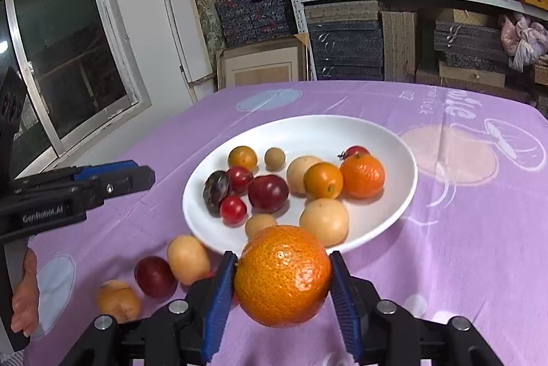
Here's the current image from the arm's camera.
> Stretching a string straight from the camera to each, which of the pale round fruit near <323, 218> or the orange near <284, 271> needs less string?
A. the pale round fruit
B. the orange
B. the orange
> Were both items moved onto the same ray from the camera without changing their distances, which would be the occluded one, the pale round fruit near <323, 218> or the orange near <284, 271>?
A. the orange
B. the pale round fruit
B. the pale round fruit
